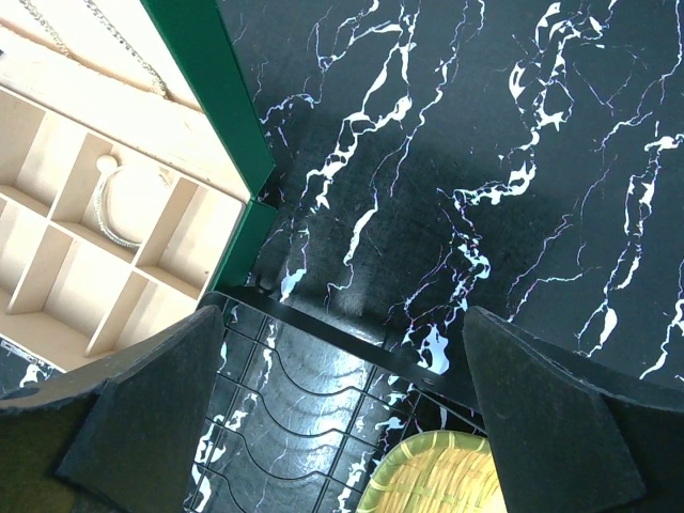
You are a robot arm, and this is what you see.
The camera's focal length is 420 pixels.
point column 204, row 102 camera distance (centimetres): 18.1
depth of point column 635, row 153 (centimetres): 30.6
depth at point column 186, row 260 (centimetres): 34.1
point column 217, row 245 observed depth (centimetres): 33.8
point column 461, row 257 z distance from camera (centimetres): 32.0
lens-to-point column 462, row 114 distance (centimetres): 32.1
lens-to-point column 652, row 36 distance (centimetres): 30.4
